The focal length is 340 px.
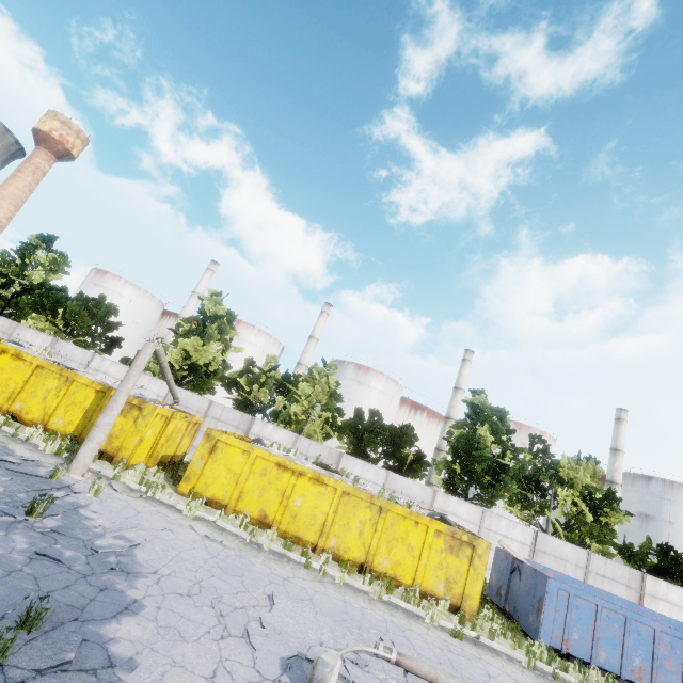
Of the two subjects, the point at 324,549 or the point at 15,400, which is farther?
the point at 15,400

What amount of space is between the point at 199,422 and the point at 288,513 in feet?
26.9

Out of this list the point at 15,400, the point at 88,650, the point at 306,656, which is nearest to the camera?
the point at 88,650

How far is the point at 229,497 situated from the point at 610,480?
191 feet

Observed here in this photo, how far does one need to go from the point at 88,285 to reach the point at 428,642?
68143mm

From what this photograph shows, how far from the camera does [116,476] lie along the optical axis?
11.6m

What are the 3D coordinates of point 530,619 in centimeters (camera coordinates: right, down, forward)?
(695, 1020, 1253)

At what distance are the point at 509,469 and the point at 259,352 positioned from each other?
41528mm

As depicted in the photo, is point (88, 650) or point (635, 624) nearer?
point (88, 650)

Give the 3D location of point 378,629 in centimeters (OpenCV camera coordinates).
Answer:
(89, 696, 827)

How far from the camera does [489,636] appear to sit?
1089 centimetres

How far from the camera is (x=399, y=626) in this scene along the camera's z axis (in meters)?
9.18

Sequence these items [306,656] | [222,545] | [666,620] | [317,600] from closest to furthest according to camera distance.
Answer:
[306,656], [317,600], [222,545], [666,620]

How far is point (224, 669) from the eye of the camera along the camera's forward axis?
5.20m

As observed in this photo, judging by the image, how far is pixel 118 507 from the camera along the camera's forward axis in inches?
379

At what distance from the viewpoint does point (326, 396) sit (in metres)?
23.3

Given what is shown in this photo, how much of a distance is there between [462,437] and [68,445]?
2119 cm

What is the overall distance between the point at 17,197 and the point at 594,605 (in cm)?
9268

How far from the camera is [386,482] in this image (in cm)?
2000

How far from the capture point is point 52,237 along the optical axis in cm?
2888

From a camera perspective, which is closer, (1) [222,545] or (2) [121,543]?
(2) [121,543]

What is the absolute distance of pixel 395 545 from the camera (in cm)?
1255

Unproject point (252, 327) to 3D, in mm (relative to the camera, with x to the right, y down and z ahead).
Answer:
(-14384, -2326, 55125)
